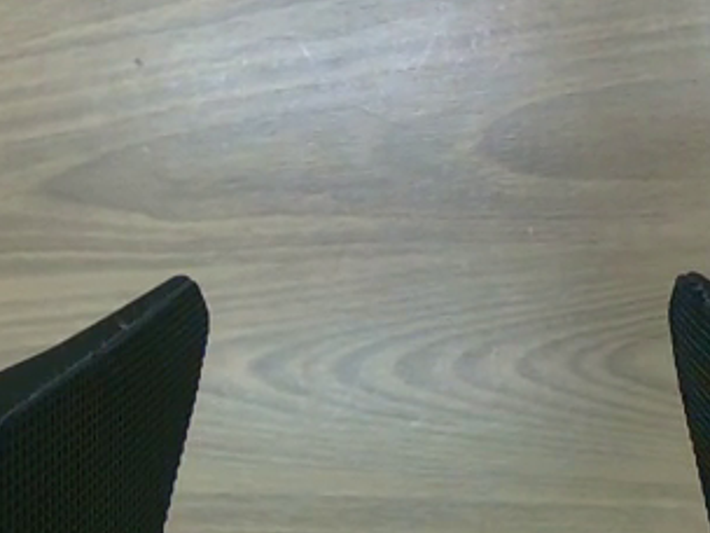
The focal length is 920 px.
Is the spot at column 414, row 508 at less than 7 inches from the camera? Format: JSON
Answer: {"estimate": false}
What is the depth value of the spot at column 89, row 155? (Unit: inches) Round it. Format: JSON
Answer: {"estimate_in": 13}
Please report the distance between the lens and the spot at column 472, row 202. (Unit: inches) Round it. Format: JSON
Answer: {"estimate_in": 11}
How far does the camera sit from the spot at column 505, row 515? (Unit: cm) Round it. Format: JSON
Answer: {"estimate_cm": 29}
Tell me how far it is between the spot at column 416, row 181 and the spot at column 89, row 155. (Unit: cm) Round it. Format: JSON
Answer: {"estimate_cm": 12}
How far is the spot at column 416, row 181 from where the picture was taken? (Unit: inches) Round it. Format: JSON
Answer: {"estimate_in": 11}
